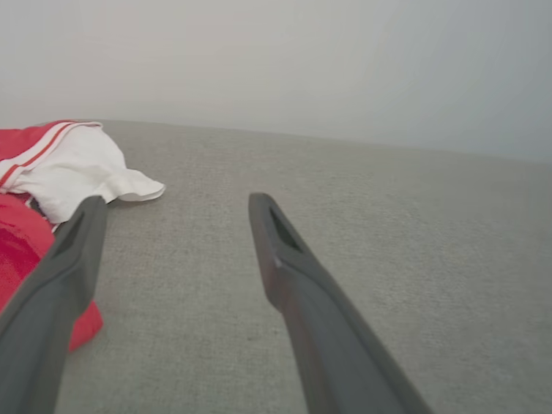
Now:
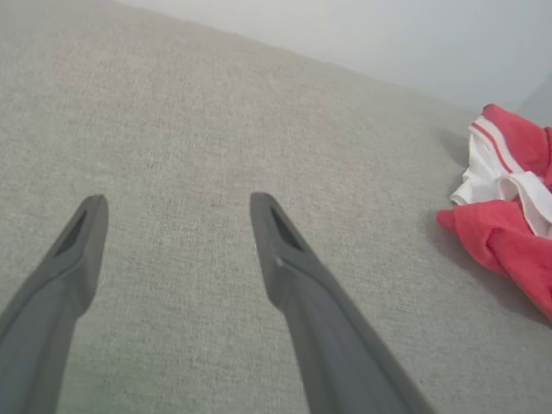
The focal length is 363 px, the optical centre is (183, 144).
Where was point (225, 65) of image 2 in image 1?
[251, 170]
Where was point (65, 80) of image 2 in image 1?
hidden
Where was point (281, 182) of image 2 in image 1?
hidden
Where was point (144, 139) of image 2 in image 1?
[172, 268]
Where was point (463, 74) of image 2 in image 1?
[520, 122]
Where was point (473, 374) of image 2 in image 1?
out of view
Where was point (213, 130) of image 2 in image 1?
[242, 247]
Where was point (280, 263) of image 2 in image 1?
on the gripper
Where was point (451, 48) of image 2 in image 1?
[497, 99]
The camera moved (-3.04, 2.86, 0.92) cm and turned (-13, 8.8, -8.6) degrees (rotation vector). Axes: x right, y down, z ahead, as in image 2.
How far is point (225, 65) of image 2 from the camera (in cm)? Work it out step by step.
Match in image 1: (251, 170)
Lens distortion: small
Corrected for the turn = (251, 170) rotated by (13, -8.8, 8.6) degrees = (196, 93)
Disparity in x = 196 - 225 = -29 px
Pixels from centre = 196 - 183 = 13 px
Depth = (focal length * move right - pixels from centre * move ahead) / disparity = (363 * (-3.04) - 13 * 0.92) / (-29) = (-1103.52 - 11.96) / (-29) = -1115.48 / (-29) = 38.5 cm
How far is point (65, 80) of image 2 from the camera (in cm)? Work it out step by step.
Match in image 1: hidden, so can't triangulate
Depth ~ 30.2 cm
